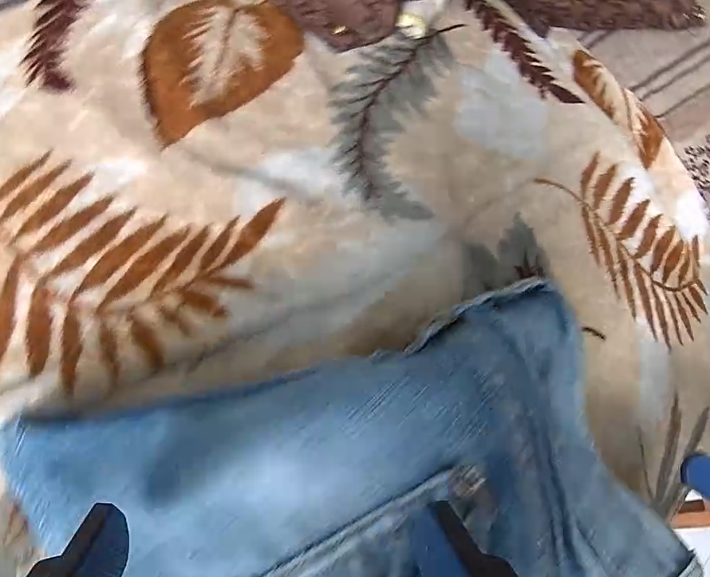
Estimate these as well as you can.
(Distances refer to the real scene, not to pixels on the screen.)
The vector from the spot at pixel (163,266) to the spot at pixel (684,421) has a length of 14.1 in.
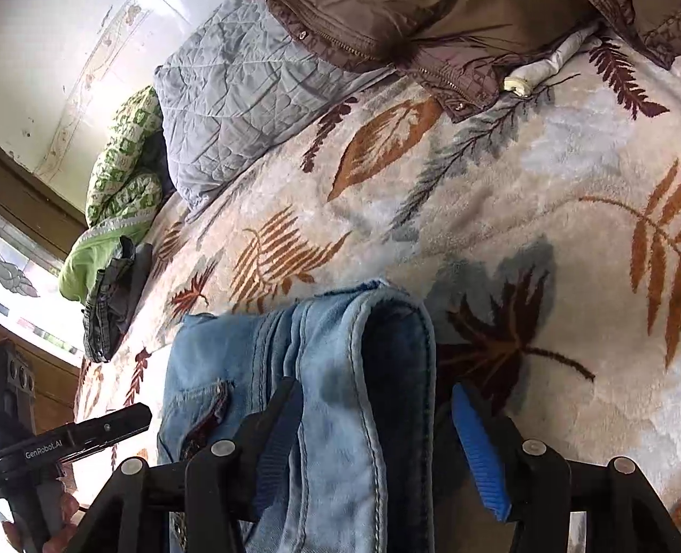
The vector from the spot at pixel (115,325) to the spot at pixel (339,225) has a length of 21.3 in.
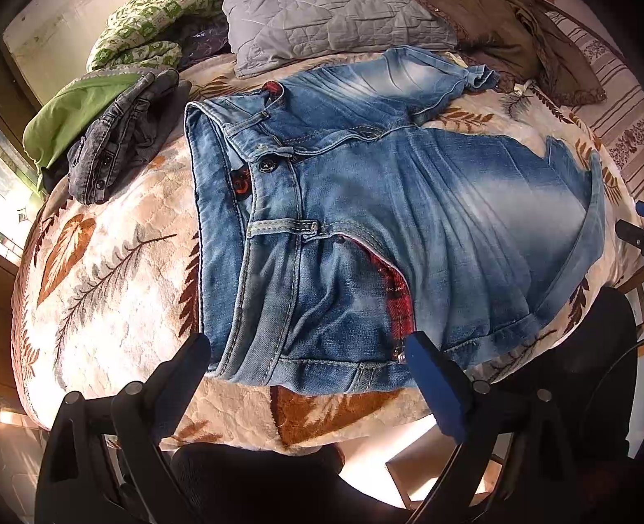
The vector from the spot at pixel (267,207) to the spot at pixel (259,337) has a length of 4.1 in.
